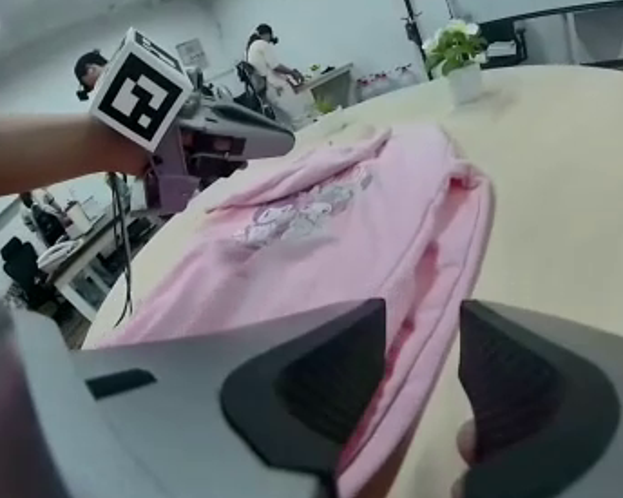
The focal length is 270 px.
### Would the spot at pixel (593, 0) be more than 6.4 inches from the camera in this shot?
yes

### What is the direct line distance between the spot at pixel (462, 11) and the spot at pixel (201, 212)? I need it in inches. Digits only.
46.9

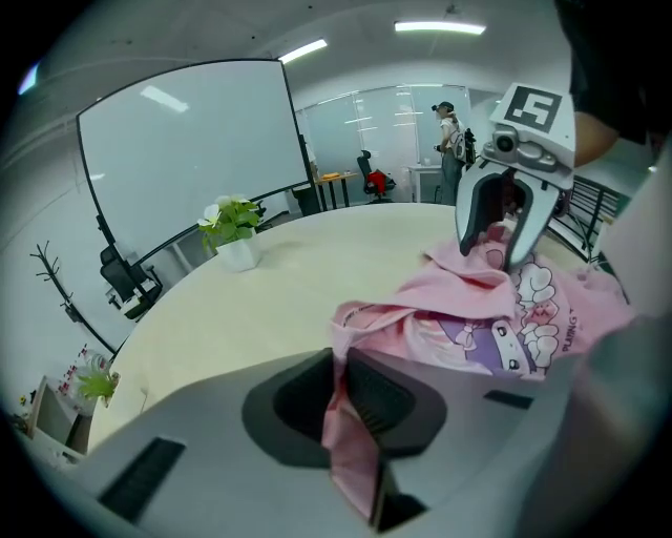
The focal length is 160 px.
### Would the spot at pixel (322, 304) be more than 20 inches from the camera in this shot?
no

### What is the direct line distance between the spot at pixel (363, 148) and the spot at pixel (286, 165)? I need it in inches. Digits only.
106.3

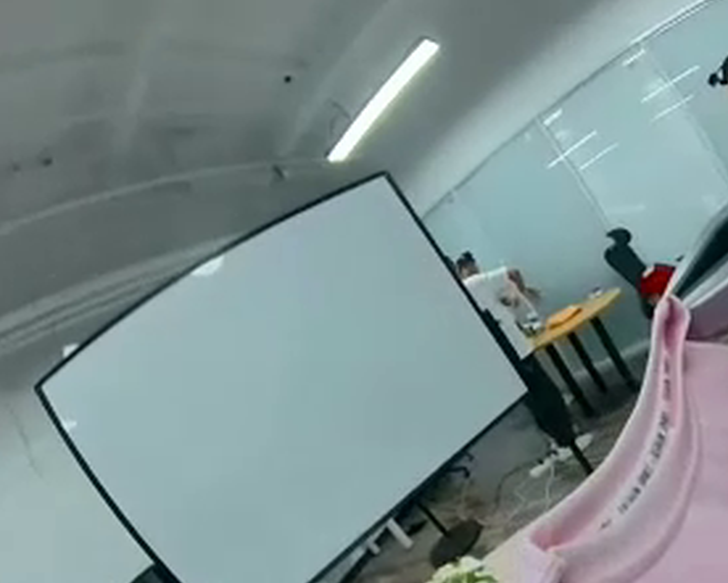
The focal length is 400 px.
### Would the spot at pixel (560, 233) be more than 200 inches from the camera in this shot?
no

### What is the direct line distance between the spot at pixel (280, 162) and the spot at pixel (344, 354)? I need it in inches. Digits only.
99.2

